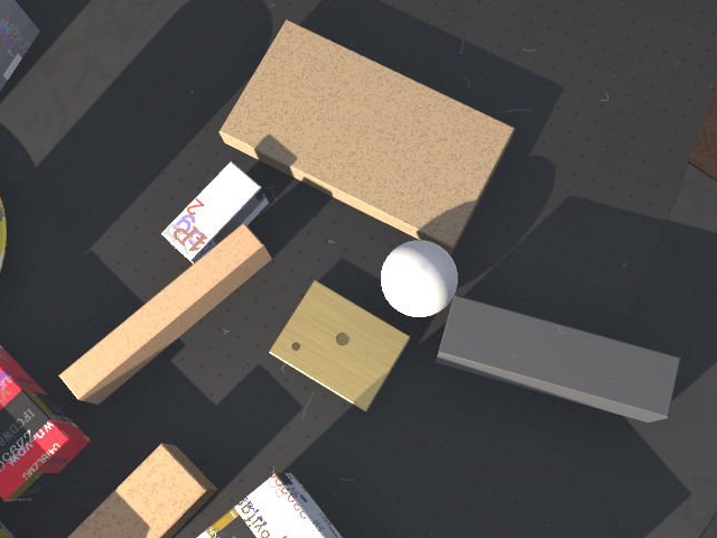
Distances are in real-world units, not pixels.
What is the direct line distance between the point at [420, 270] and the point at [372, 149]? around 85 mm
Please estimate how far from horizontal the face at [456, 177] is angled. around 0°
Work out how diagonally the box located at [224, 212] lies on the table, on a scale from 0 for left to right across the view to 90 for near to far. around 48°
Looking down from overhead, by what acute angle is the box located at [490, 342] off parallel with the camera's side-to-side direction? around 17°
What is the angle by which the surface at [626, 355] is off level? around 0°
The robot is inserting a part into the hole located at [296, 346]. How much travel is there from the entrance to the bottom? around 4 mm
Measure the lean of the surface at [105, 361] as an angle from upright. around 90°
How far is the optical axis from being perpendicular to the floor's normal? around 76°
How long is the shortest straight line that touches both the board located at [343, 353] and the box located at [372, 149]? around 50 mm
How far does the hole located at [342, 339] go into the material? around 3 mm
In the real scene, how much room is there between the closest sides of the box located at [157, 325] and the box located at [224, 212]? around 3 mm
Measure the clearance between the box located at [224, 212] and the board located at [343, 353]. around 54 mm
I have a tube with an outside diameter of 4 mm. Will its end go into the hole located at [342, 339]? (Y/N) Y
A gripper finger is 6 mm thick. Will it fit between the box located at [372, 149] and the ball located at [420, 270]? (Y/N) N
